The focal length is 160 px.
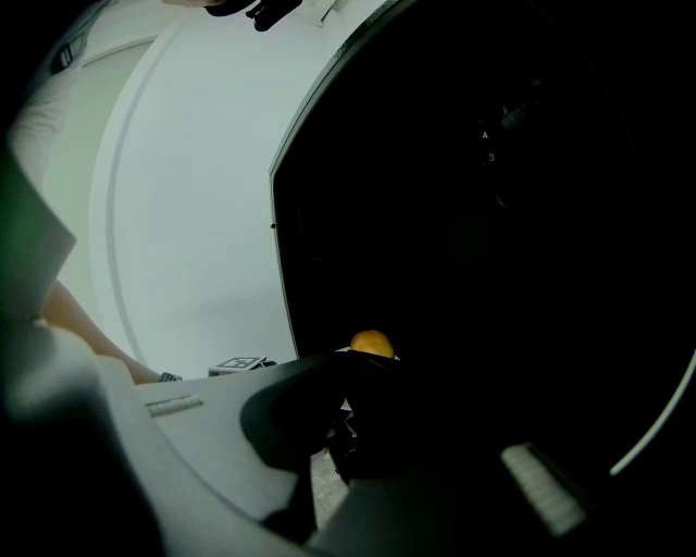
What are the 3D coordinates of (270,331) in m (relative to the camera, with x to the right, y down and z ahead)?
(-0.268, 0.189, 0.507)

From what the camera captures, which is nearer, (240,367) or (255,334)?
(240,367)

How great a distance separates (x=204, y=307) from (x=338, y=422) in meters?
0.494

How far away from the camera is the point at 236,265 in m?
0.435

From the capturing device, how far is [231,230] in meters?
0.416

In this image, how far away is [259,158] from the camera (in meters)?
0.431

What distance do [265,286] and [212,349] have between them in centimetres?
26.7

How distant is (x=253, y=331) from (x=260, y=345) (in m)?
0.057

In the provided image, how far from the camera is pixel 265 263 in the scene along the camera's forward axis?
0.486 metres

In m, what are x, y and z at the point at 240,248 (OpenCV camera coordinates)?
(-0.328, -0.080, 0.439)

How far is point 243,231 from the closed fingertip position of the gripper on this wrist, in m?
0.493

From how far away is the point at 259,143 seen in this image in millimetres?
421

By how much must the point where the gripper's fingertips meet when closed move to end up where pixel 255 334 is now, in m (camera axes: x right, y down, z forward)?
(-0.303, 0.141, 0.371)

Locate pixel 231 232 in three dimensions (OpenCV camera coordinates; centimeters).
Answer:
(-35.1, -12.7, 41.7)

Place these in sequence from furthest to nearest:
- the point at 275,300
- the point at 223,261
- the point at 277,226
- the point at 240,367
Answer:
the point at 275,300 > the point at 223,261 > the point at 277,226 > the point at 240,367

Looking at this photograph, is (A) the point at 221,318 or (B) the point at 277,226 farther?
(A) the point at 221,318

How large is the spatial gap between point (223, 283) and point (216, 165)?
0.362m

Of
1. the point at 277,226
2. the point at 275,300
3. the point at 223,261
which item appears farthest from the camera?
the point at 275,300

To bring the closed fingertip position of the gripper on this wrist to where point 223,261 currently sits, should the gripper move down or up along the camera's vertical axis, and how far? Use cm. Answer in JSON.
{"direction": "up", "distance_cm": 9.3}

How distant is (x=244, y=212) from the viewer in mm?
433

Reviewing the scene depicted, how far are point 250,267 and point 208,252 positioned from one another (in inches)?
5.23

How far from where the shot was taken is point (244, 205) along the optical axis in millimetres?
429

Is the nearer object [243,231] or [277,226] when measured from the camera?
[277,226]

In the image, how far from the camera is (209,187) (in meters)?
0.361

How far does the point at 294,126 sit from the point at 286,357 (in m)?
0.638

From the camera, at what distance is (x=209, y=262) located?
1.272 feet
